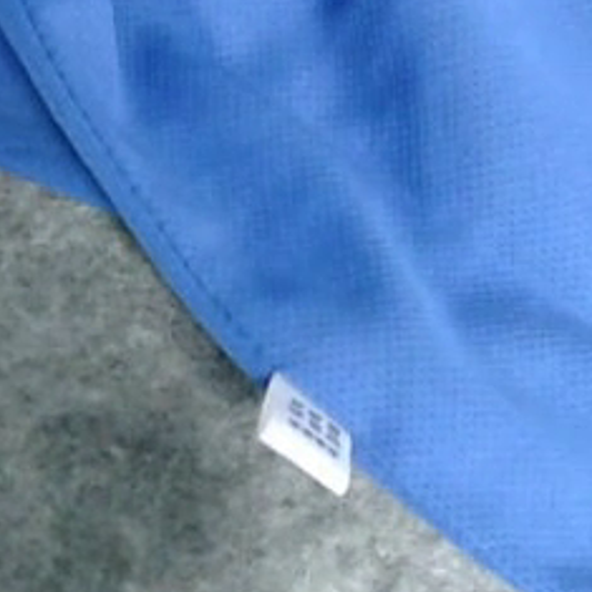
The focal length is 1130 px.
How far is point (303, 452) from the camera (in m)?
0.170
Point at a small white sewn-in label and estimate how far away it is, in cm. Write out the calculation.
Position in the image: (308, 432)
Edge pixels: (263, 402), (351, 468)
Span in the image = sqrt((351 - 263)**2 + (468 - 402)**2) = 110 px
Real span ~ 1.7 cm
Depth = focal length * real span / span in the image = 1130 * 1.7 / 110 = 17.5 cm
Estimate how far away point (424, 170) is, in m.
0.185
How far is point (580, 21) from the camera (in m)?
0.198
